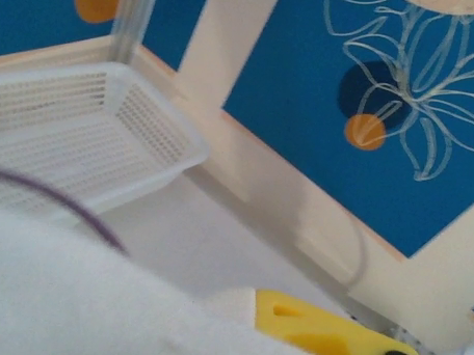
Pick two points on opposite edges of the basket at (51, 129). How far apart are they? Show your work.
Real size ≈ 19.7 cm
Opposite edges: (55, 69), (66, 191)
Apparent size = √((66 − 55)² + (191 − 69)²) = 122 px
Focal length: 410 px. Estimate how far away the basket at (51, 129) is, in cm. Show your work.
Distance from the camera = focal length × real size ÷ apparent size = 410 × 19.7 ÷ 122 = 66.2 cm
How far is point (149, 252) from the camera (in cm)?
61.5
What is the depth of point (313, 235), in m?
0.75
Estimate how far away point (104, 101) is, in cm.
76.0
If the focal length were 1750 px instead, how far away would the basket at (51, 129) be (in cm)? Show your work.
Distance from the camera = focal length × real size ÷ apparent size = 1750 × 19.7 ÷ 122 = 282.6 cm
